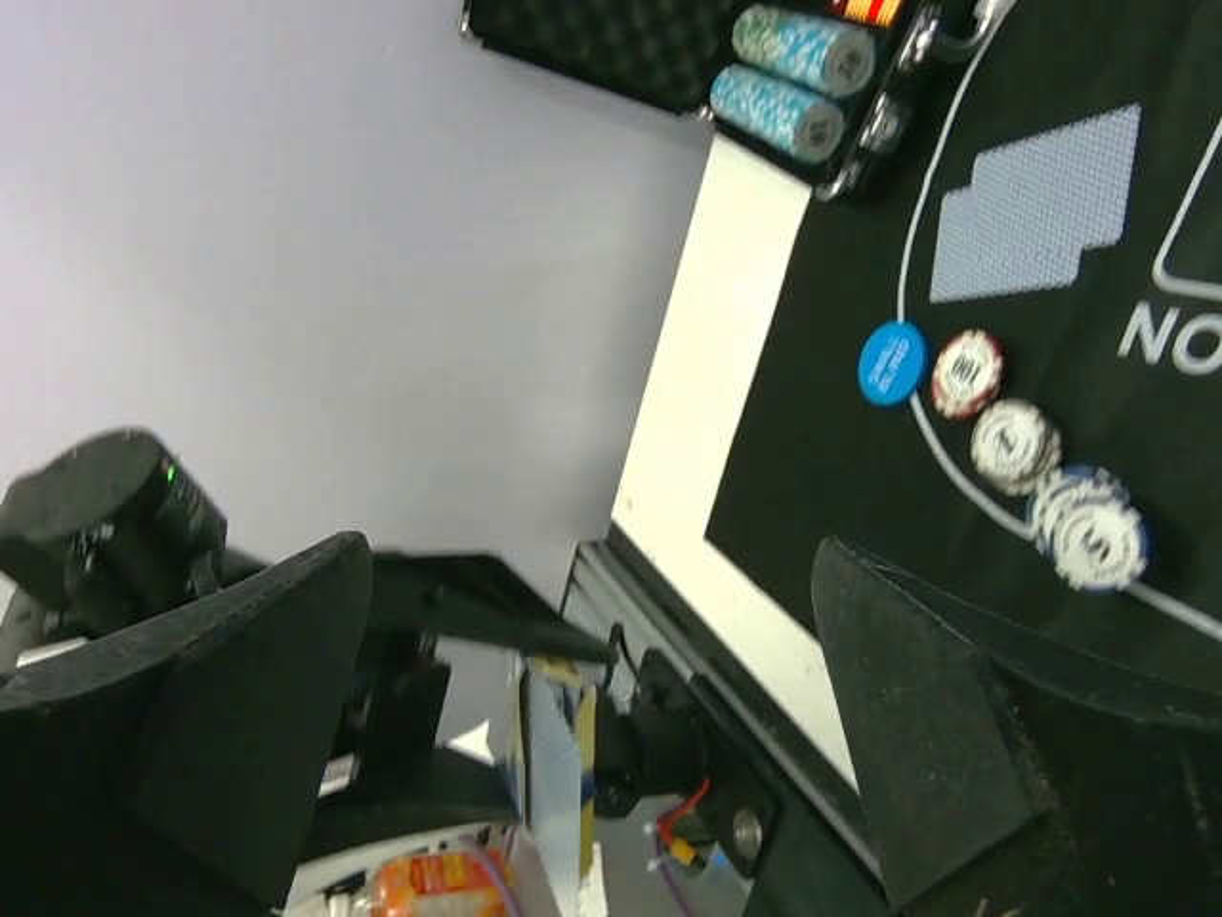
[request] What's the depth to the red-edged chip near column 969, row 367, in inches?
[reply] 15.7 inches
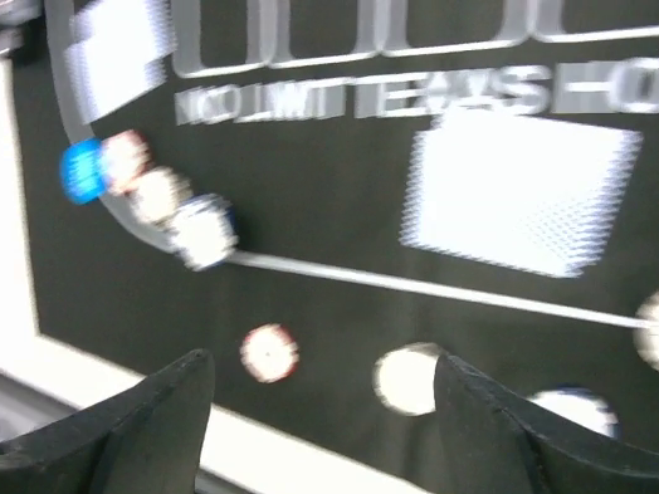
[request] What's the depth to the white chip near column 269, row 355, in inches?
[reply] 14.1 inches
